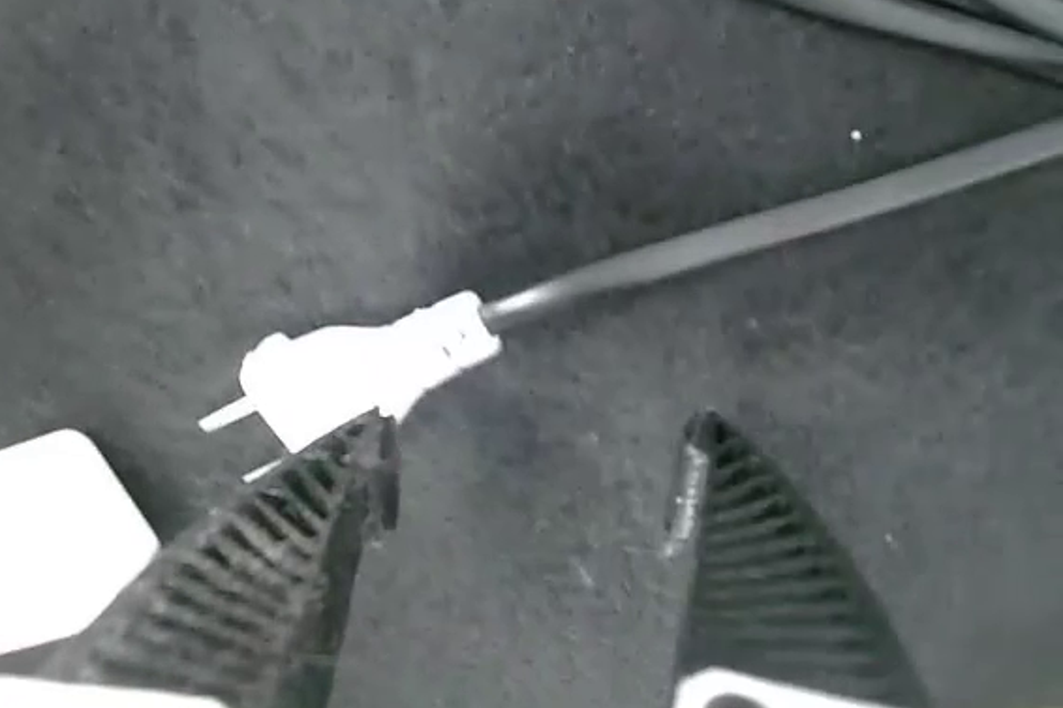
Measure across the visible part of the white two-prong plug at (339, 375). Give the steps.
Actual span ≈ 5.1 cm
Opposite edges: (208, 415), (489, 330)
Span in the image = √((489 - 208)² + (415 - 330)²) = 294 px
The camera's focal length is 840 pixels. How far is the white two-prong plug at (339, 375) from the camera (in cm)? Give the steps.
Distance = focal length × actual span / span in the image = 840 × 5.1 / 294 = 14.6 cm
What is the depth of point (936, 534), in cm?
14.5
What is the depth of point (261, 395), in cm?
14.0
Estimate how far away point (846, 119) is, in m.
0.117
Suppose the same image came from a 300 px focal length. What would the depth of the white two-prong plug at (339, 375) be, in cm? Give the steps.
Distance = focal length × actual span / span in the image = 300 × 5.1 / 294 = 5.2 cm
